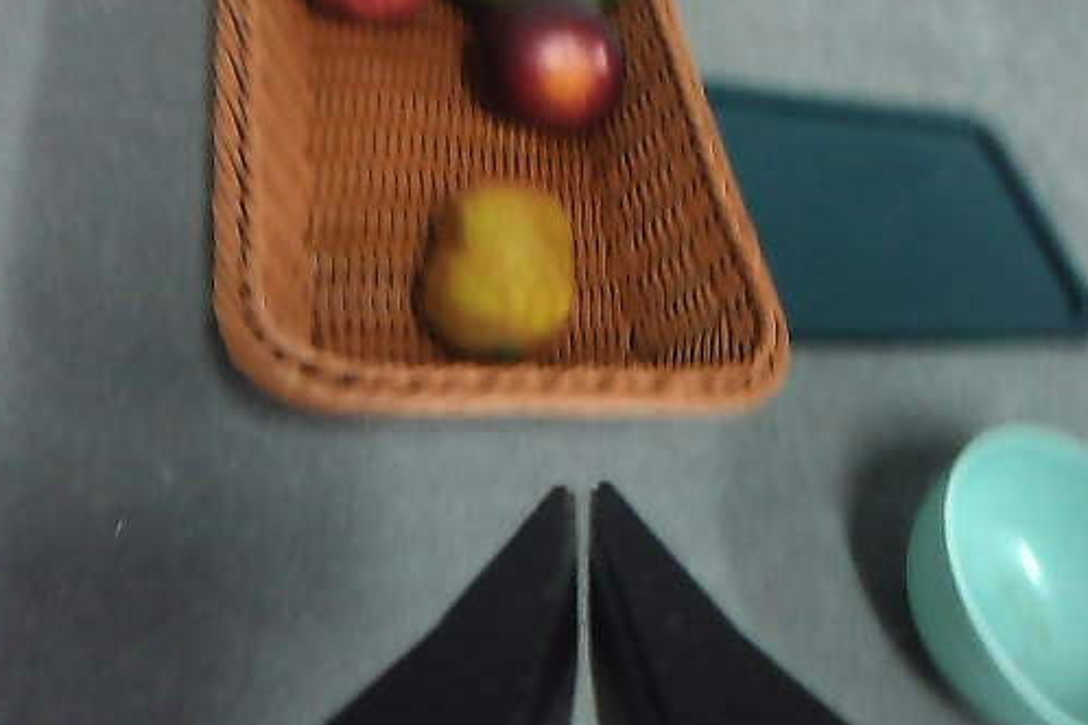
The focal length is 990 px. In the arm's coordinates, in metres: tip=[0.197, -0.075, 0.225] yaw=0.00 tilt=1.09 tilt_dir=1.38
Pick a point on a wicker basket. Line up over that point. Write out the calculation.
Wicker basket: pixel (285, 188)
Going straight down, the gripper lands: below the image
Gap right in the image ≈ -0.054 m
Gap up in the image ≈ 0.193 m
Image right, in the arm's axes = (cos(yaw), sin(yaw)) = (cos(0.00), sin(0.00)) = (1.000, 0.000)
Image up, in the arm's axes = (-sin(yaw), cos(yaw)) = (0.000, 1.000)
Move = gap right × image right + gap up × image up = -0.054 × (1.000, 0.000) + 0.193 × (0.000, 1.000) = (-0.054, 0.193) m
Target = tip + move = (0.197, -0.075) + (-0.054, 0.193) = (0.143, 0.118) m
Distance to move = √((-0.054)² + 0.193²) = 0.200 m
Lined up before moving (within 0.02 m)? 0.200 ≥ 0.02, so no
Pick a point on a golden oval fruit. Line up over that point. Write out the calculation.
Golden oval fruit: pixel (497, 269)
Going straight down, the gripper lands: below the image
Gap right in the image ≈ 0.021 m
Gap up in the image ≈ 0.163 m
Image right, in the arm's axes = (cos(yaw), sin(yaw)) = (cos(0.00), sin(0.00)) = (1.000, 0.000)
Image up, in the arm's axes = (-sin(yaw), cos(yaw)) = (0.000, 1.000)
Move = gap right × image right + gap up × image up = 0.021 × (1.000, 0.000) + 0.163 × (0.000, 1.000) = (0.021, 0.163) m
Target = tip + move = (0.197, -0.075) + (0.021, 0.163) = (0.218, 0.088) m
Distance to move = √(0.021² + 0.163²) = 0.164 m
Lined up before moving (within 0.02 m)? 0.164 ≥ 0.02, so no
